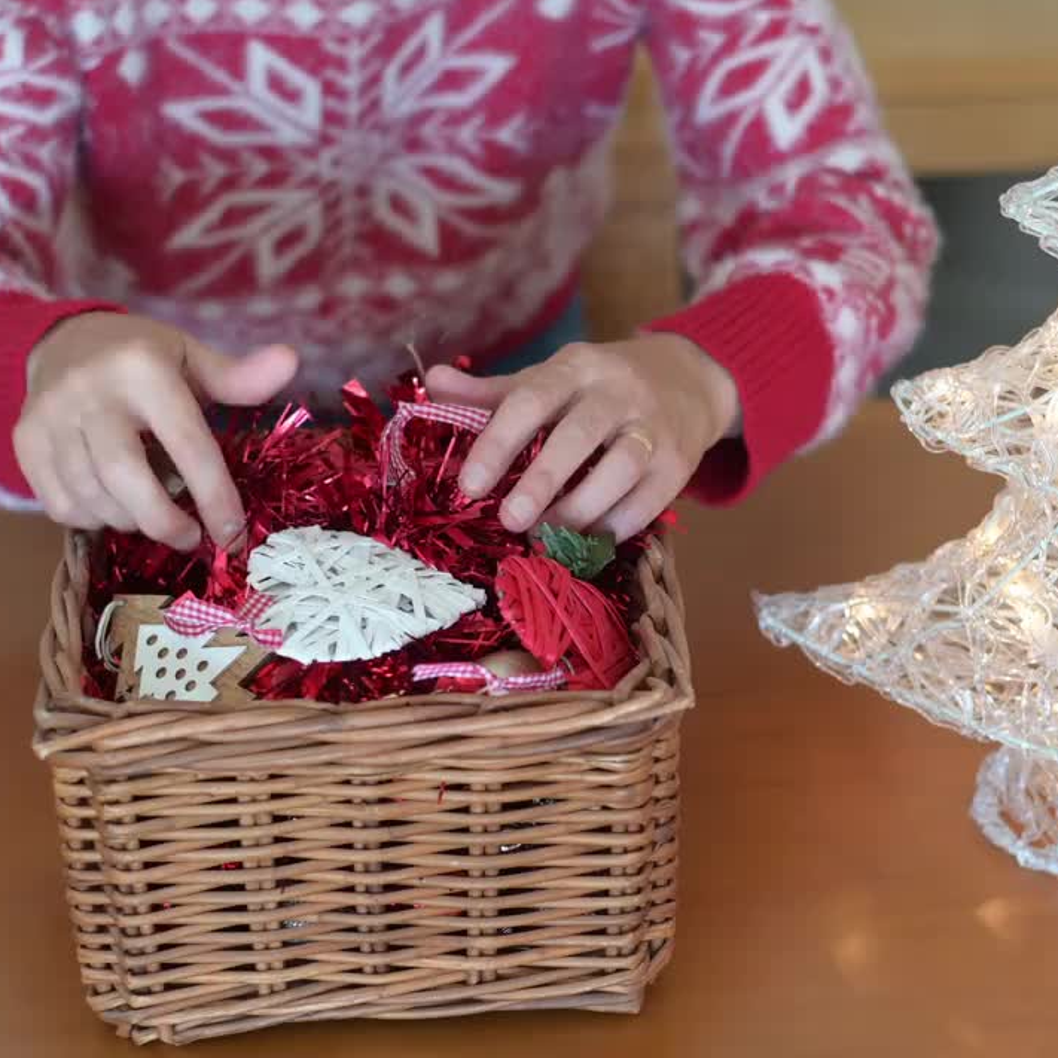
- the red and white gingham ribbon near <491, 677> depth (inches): 43.9
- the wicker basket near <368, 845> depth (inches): 43.0
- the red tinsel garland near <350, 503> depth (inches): 47.9
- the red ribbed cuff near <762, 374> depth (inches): 54.6
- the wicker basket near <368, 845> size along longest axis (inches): 9.1
